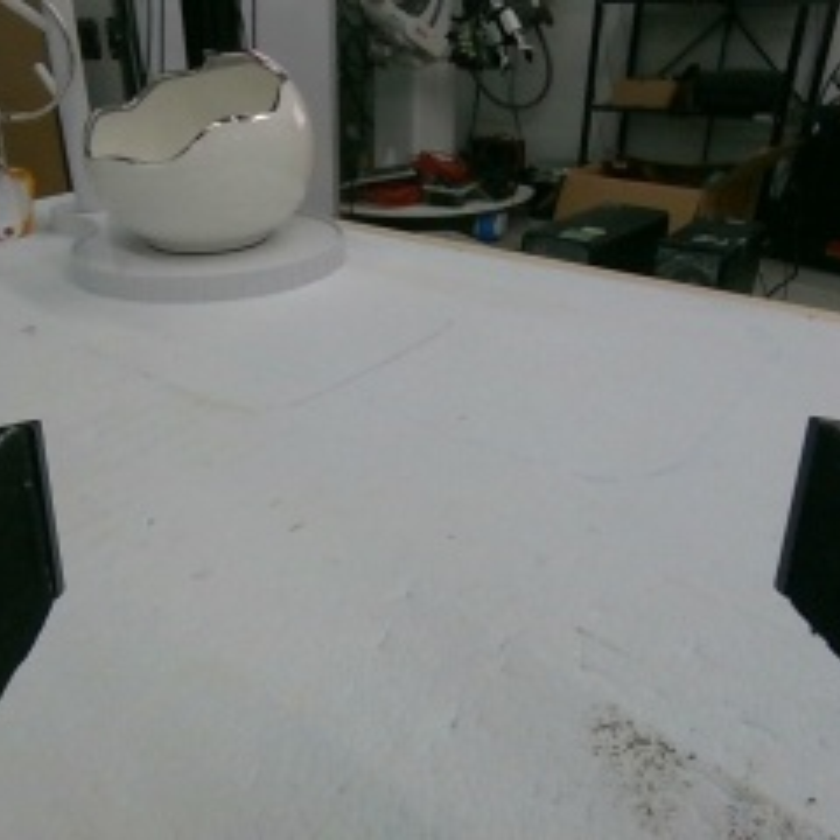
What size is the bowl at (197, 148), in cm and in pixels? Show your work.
Real span ≈ 12.4 cm
Edge pixels: (103, 204), (307, 120)
Apparent span = √((307 − 103)² + (204 − 120)²) = 221 px
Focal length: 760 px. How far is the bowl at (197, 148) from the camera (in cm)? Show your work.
Distance = focal length × real span ÷ apparent span = 760 × 12.4 ÷ 221 = 42.6 cm
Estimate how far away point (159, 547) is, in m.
0.217
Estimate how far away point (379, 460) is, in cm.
25.7
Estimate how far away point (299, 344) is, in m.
0.349
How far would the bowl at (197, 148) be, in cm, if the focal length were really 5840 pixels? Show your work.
Distance = focal length × real span ÷ apparent span = 5840 × 12.4 ÷ 221 = 327.7 cm
